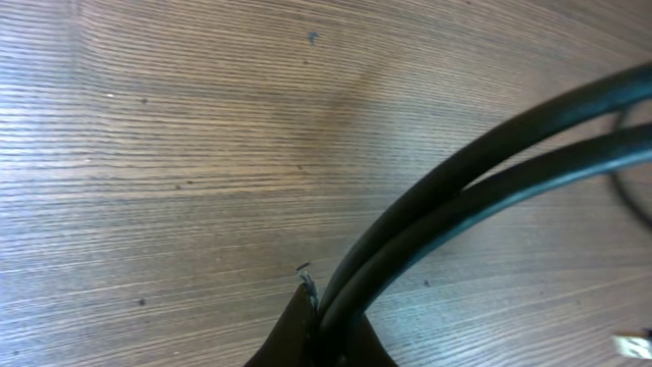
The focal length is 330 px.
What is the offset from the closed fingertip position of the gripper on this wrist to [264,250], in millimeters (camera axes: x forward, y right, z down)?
(104, -36, 6)

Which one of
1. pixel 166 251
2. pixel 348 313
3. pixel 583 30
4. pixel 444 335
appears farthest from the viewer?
pixel 583 30

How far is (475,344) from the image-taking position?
29.3 centimetres

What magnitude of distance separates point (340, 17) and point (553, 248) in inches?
11.82

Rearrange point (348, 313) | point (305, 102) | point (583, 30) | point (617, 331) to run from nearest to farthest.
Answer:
point (348, 313), point (305, 102), point (583, 30), point (617, 331)

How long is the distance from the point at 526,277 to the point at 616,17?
0.272 meters

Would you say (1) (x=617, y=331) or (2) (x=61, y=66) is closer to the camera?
(2) (x=61, y=66)

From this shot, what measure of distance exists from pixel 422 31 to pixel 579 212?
0.261 m

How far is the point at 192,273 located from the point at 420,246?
15.1 cm

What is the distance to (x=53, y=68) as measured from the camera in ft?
0.480

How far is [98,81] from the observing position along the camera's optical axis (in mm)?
154

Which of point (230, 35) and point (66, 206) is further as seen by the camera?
point (230, 35)

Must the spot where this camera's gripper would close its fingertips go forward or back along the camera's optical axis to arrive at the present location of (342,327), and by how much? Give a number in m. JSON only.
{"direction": "back", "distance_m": 0.027}

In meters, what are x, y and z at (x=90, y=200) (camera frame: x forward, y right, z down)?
(0.158, -0.114, 0.008)

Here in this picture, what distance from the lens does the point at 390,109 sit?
22.5 centimetres

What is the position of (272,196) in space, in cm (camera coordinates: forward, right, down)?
(19.7, -3.2, 0.7)

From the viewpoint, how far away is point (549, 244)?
32.2cm

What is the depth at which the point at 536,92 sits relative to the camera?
28.7cm

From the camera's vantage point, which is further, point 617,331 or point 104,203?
point 617,331

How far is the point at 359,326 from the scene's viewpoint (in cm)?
6.8

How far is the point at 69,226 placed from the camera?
0.156m

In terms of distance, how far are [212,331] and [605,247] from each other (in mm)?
421

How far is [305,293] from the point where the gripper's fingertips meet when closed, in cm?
1.3

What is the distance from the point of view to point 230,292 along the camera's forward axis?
7.60 inches

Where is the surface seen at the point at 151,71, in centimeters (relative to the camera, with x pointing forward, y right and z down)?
(16.3, -8.7, -5.6)

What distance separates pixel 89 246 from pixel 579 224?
420 mm

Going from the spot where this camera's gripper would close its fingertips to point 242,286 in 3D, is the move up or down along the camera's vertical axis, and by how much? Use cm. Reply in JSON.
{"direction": "down", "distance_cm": 2.7}
